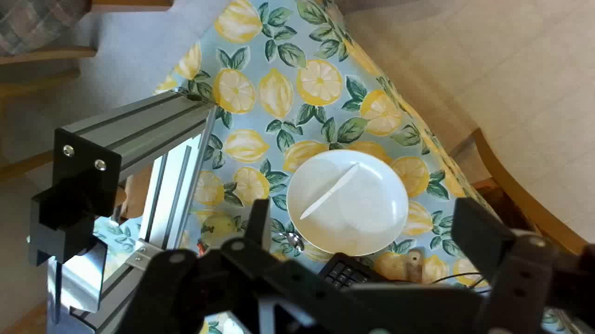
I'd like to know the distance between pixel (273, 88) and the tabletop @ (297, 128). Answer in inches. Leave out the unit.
3.2
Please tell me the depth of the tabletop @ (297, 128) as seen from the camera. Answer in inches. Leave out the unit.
23.6
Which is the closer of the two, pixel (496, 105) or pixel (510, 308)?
pixel (510, 308)
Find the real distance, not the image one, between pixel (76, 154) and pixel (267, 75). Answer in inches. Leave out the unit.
12.1
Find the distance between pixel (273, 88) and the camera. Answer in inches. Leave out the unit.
22.8
